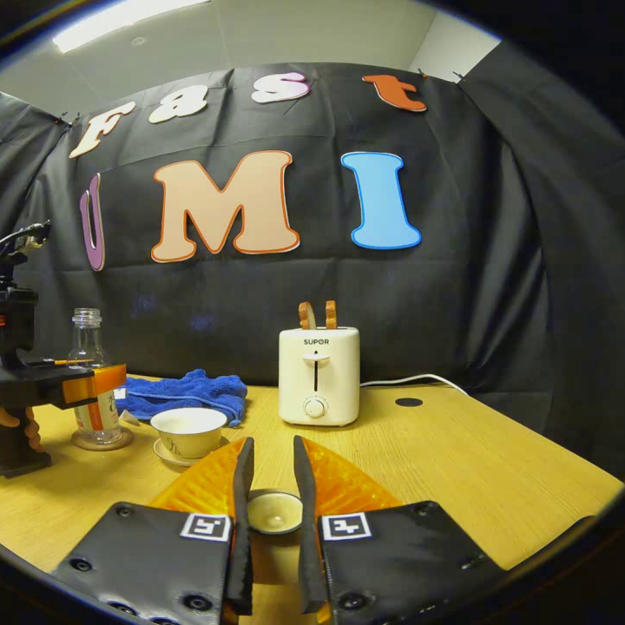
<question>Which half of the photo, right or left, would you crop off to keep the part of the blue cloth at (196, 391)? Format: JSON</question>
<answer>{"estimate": "right"}</answer>
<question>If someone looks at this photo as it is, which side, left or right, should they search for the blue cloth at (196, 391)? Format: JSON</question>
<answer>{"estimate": "left"}</answer>
